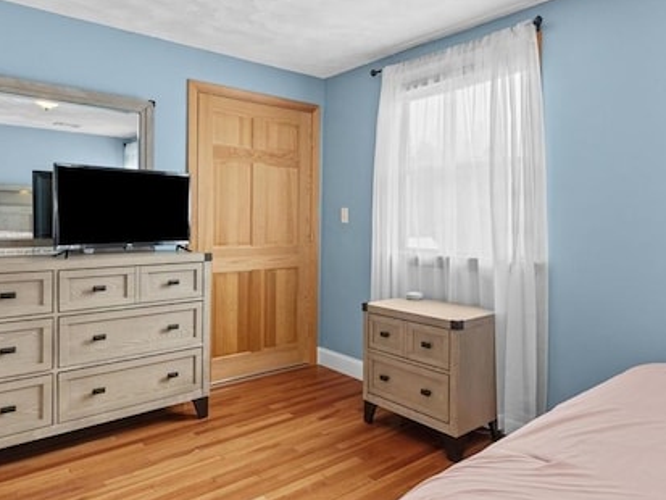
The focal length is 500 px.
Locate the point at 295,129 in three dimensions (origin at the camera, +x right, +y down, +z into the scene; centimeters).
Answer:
(-29, -100, 411)

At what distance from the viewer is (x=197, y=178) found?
3.63m

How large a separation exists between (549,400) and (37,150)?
10.4 ft

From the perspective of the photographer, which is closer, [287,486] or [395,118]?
[287,486]

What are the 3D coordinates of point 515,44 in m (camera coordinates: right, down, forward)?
(1.01, -1.14, 2.62)

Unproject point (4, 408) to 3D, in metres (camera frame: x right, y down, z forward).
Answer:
(-1.55, 0.75, 2.57)

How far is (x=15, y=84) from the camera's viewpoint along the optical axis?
2.91m

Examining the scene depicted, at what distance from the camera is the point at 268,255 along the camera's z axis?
4.03 metres

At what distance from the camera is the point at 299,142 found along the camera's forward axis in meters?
4.13

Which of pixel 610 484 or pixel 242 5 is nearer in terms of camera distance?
pixel 610 484

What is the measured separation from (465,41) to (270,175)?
5.91 feet

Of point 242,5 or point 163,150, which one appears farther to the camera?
point 163,150

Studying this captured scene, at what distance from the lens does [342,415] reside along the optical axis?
318 cm

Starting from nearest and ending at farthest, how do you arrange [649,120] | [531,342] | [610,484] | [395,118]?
[610,484] → [649,120] → [531,342] → [395,118]

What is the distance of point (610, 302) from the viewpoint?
2.34 meters

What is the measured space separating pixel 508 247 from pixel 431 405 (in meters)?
0.96

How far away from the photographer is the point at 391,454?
2.64m

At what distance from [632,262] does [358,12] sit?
199 cm

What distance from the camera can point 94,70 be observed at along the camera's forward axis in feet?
10.4

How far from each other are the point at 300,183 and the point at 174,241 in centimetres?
126

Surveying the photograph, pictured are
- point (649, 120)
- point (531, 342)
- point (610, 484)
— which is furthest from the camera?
point (531, 342)

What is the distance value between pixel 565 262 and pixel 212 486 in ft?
6.70

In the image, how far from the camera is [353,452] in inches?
105
